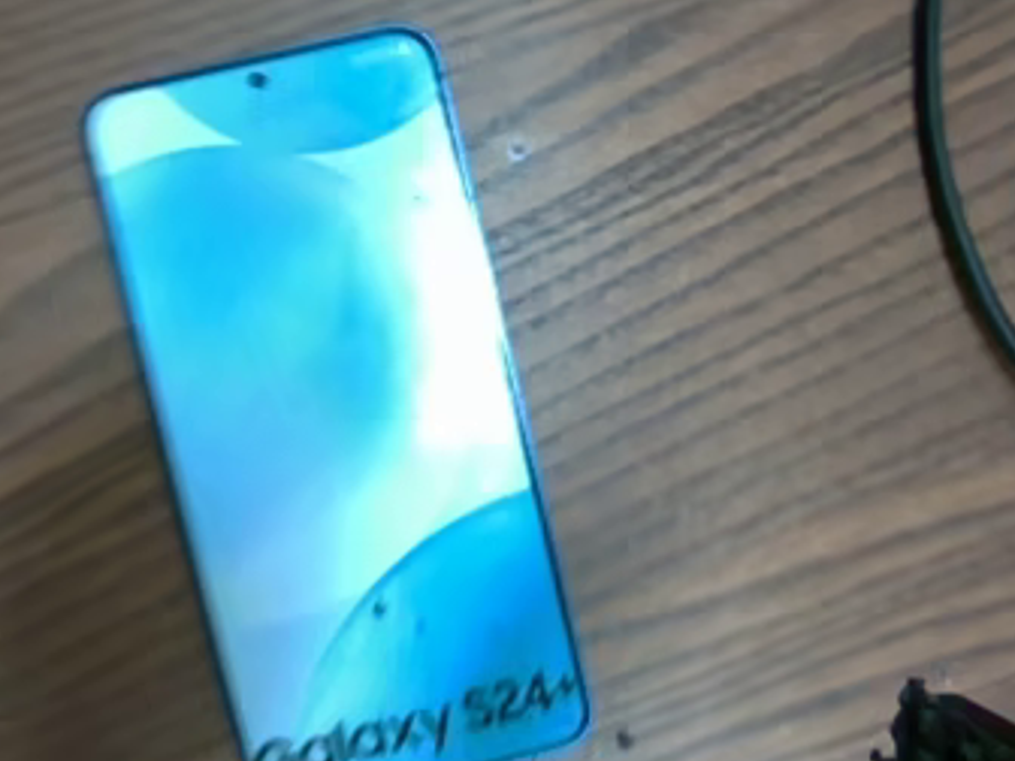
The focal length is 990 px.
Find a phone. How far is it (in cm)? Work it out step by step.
Position in the image: (276, 158)
Edges: (166, 463), (515, 378)
Size in the image = √((515 - 166)² + (463 - 378)²) = 359 px
True size ≈ 7.5 cm
Distance from the camera = focal length · true size / size in the image = 990 · 7.5 / 359 = 20.7 cm
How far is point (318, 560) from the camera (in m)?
0.205
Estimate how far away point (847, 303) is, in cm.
22.3
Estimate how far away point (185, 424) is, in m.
0.202
